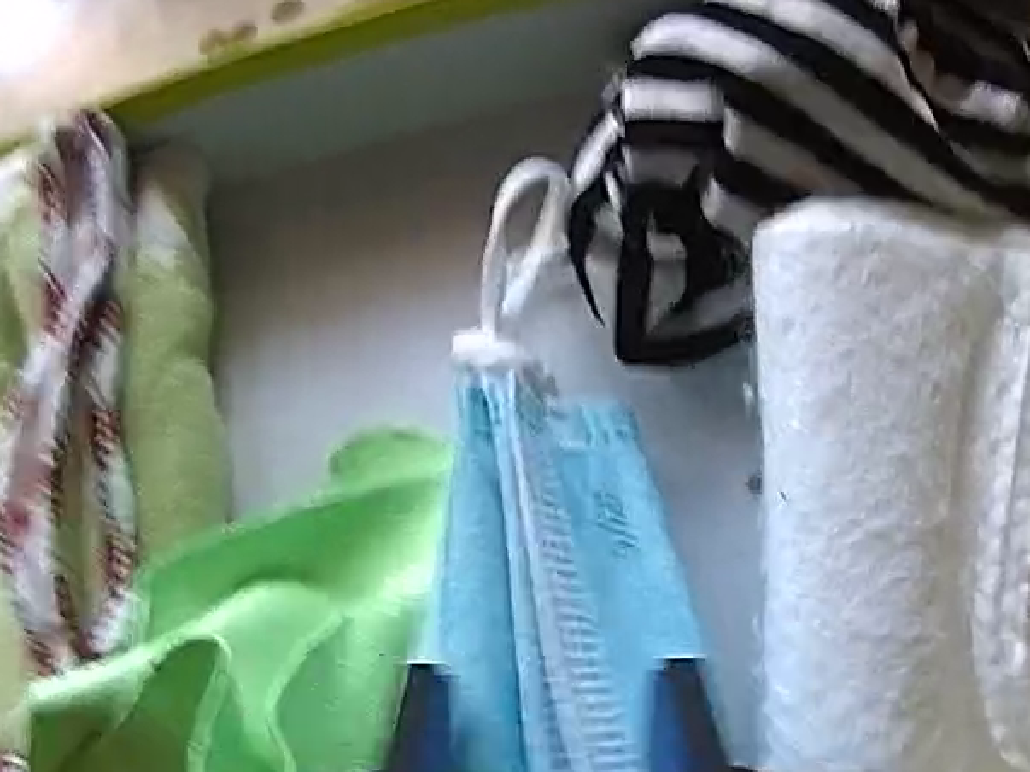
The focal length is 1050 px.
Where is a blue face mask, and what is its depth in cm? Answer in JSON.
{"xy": [557, 607], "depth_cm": 11.9}
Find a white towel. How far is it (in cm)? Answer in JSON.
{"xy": [907, 337], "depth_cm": 13.7}
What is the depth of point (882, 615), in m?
0.13
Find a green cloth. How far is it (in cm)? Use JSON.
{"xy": [178, 754], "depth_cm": 14.1}
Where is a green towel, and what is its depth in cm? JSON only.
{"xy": [178, 444], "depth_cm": 16.4}
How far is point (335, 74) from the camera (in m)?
0.17
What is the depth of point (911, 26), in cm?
14.0
